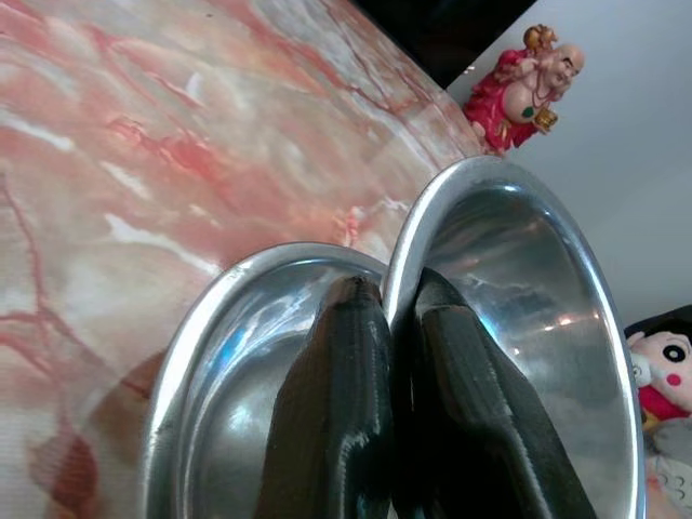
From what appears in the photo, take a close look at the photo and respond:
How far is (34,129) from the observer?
178 millimetres

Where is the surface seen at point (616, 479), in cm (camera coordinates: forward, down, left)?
(15.0, 7.4, -9.1)

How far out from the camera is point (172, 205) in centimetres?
20.3

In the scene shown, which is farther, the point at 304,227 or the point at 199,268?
the point at 304,227

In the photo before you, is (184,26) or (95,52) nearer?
(95,52)

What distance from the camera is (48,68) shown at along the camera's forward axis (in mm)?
201

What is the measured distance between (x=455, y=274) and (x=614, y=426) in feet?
0.259

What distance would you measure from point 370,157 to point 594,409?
0.281 metres

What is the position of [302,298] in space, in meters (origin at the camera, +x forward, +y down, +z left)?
(0.189, 0.016, 0.020)

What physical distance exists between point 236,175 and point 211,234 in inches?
2.05

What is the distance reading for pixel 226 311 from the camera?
5.93 inches

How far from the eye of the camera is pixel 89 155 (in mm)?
188

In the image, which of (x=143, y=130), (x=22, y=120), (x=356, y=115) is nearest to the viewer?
(x=22, y=120)

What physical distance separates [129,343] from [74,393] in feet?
0.077

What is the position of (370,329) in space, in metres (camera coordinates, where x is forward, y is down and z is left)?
(0.069, 0.011, -0.003)

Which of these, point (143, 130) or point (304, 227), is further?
point (304, 227)

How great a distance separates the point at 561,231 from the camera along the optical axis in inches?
5.92

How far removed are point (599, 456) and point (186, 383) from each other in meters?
0.142

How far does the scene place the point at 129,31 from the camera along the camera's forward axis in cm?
25.7

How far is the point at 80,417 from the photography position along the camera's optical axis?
12.9 centimetres

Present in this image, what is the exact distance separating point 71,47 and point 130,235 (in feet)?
0.381

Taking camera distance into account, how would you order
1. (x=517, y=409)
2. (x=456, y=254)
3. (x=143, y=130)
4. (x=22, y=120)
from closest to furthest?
(x=517, y=409) < (x=456, y=254) < (x=22, y=120) < (x=143, y=130)

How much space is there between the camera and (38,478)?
4.56 inches
